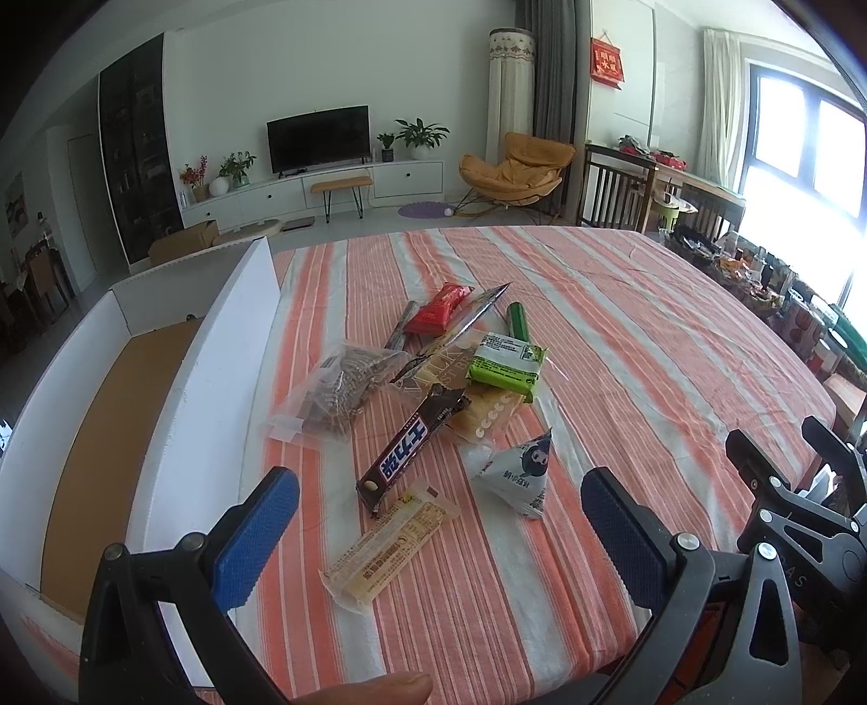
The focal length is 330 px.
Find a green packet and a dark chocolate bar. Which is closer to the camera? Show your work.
Green packet: pixel (507, 365), depth: about 24.6 cm
Dark chocolate bar: pixel (411, 449), depth: about 21.8 cm
Depths: 21.8 < 24.6
Closer to the camera: dark chocolate bar
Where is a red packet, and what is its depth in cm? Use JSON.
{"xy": [439, 308], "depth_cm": 36.5}
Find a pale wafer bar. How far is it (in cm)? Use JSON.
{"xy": [386, 549], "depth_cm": 19.6}
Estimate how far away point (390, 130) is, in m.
2.221
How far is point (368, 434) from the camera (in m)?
0.272
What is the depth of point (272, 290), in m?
0.402
